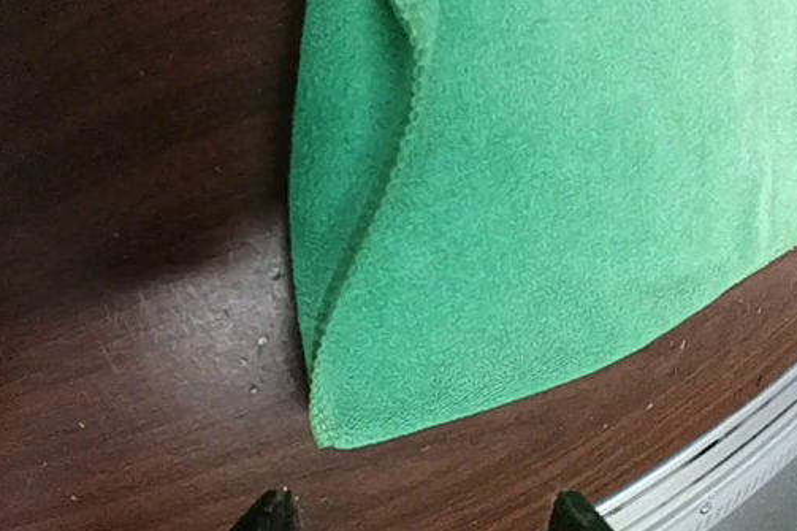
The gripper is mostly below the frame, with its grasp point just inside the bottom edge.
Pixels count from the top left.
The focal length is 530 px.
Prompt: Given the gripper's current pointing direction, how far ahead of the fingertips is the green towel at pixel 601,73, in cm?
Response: 10.3 cm

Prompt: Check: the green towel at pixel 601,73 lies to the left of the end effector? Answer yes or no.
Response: no

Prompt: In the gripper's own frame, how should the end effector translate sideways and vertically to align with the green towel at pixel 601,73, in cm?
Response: right: 5.7 cm, up: 7.1 cm

